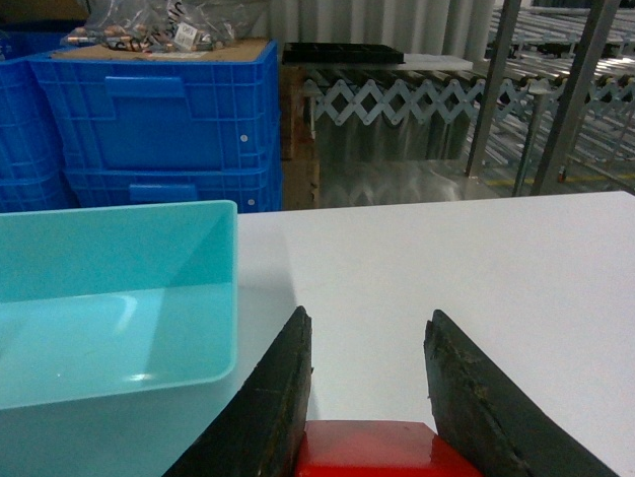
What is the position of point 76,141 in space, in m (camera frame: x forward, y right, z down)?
(0.599, -0.352, -0.141)

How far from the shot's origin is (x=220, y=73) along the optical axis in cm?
55.9

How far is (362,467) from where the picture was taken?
6.7cm

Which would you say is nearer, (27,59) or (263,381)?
(263,381)

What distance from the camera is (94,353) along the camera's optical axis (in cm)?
36.6

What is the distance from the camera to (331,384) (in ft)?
1.133

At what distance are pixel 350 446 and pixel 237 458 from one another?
25 millimetres

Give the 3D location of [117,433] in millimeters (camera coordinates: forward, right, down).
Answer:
(220, -110, 107)

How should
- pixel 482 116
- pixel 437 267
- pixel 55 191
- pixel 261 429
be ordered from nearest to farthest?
pixel 261 429 < pixel 437 267 < pixel 55 191 < pixel 482 116

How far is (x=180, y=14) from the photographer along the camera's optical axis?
76.7cm

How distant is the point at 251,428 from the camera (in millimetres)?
62

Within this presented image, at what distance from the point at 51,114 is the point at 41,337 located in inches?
14.50

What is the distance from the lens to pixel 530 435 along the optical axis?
2.40 inches

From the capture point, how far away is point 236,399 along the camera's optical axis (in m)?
0.070

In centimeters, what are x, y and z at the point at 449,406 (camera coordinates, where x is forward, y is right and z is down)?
(8.0, 2.6, 3.4)

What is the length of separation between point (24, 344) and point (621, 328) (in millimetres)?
589

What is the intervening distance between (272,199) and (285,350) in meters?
0.716

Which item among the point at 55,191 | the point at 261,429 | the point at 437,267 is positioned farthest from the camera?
the point at 55,191

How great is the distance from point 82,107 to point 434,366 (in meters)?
0.637

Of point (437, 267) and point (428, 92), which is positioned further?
point (428, 92)

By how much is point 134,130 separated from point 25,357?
1.150 ft

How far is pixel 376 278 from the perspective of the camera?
1.571ft

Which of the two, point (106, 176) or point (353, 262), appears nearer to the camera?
point (353, 262)
